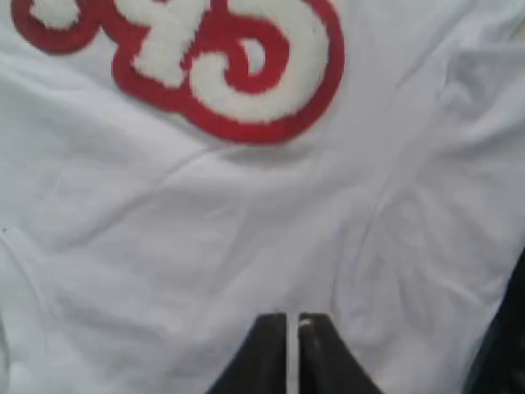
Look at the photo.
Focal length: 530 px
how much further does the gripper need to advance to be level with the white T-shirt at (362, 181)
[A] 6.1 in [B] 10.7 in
[A] 6.1 in
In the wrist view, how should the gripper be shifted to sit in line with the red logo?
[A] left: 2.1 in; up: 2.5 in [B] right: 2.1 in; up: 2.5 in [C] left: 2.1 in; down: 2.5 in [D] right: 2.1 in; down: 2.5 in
[A] left: 2.1 in; up: 2.5 in
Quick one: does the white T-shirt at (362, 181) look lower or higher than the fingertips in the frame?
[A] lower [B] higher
[B] higher
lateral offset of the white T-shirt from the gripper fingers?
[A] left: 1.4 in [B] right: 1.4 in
[B] right: 1.4 in
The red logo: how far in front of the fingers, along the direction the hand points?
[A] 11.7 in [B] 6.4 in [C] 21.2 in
[B] 6.4 in
